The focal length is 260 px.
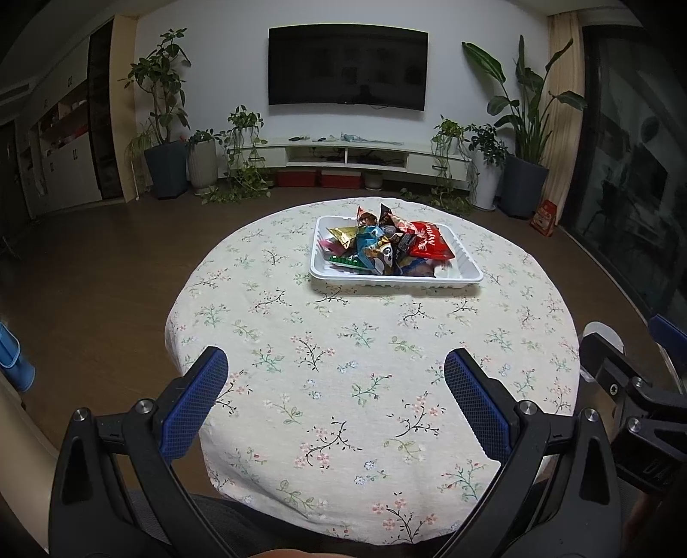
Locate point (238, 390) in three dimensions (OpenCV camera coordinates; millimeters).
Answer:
(-104, 125, 255)

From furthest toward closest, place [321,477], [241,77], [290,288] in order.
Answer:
[241,77], [290,288], [321,477]

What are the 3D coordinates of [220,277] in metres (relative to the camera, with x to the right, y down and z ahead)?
(-0.193, 0.004, 0.417)

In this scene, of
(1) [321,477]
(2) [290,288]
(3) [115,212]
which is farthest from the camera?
(3) [115,212]

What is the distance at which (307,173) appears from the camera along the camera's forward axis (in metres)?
2.22

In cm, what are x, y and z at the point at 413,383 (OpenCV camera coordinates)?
(8.8, 12.1, 27.1)

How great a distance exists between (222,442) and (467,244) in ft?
1.90

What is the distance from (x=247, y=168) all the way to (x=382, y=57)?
1.47 meters

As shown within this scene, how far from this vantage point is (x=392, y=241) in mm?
410

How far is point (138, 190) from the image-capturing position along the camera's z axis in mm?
2256

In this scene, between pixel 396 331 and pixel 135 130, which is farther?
pixel 135 130

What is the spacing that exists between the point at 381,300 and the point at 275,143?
2.06 meters

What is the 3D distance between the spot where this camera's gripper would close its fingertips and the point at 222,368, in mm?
58

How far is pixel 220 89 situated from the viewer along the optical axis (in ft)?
5.80

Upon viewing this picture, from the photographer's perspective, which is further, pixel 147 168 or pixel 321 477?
pixel 147 168

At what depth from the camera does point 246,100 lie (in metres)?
1.84

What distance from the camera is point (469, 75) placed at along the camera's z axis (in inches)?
62.65

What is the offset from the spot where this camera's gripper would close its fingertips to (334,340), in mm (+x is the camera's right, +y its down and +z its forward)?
(0, 47, 193)

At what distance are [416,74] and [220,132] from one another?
5.787ft

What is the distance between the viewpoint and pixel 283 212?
2.100 ft

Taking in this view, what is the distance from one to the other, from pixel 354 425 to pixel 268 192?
7.176 feet

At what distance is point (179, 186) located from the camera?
2141mm

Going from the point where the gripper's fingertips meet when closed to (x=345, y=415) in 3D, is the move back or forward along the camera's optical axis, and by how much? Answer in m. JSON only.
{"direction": "forward", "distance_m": 0.108}

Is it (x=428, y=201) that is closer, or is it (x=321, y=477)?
(x=321, y=477)

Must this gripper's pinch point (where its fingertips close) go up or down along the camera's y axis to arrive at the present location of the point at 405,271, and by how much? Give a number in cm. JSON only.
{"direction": "up", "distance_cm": 4.1}

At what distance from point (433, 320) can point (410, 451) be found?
0.20 meters

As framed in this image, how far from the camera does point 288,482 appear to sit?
0.582 ft
